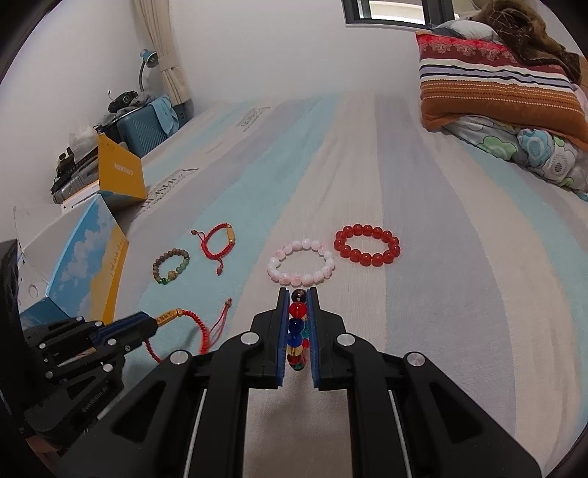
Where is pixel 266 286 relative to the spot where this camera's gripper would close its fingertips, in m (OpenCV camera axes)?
(-0.038, 0.014, 0.112)

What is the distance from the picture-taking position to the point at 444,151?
1.626 ft

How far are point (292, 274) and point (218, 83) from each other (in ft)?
4.25

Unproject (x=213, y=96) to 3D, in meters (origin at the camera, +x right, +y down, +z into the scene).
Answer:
(-0.513, -0.847, 1.075)

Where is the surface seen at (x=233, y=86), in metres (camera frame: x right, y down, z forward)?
(-0.377, -0.860, 1.022)

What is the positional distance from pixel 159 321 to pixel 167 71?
1394 millimetres

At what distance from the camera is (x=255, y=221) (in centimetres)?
33.6

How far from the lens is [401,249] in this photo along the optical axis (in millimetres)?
258

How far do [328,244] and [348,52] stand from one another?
1057mm

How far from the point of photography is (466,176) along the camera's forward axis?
38.6cm

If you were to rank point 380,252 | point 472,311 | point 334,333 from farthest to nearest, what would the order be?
point 380,252 > point 472,311 > point 334,333

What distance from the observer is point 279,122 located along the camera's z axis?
2.576ft

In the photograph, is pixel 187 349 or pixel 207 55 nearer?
pixel 187 349

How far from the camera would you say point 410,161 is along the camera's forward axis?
45.3cm

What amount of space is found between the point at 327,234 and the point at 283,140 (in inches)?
17.90

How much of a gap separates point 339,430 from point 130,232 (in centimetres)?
47.9

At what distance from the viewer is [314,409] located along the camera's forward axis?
0.14m

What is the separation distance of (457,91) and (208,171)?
785mm

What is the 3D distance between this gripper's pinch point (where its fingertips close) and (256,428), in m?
0.12

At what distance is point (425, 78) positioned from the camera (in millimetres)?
534

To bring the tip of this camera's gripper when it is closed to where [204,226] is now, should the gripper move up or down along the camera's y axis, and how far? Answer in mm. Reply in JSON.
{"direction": "up", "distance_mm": 58}

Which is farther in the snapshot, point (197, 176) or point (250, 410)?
point (197, 176)

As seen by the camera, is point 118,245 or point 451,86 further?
point 451,86

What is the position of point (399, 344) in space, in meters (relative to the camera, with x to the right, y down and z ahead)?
(0.090, 0.095, 0.175)

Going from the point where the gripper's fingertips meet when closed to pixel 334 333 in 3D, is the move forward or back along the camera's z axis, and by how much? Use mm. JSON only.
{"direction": "back", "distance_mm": 44}

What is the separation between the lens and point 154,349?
19.3 centimetres

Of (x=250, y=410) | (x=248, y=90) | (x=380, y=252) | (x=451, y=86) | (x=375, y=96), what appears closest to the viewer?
(x=250, y=410)
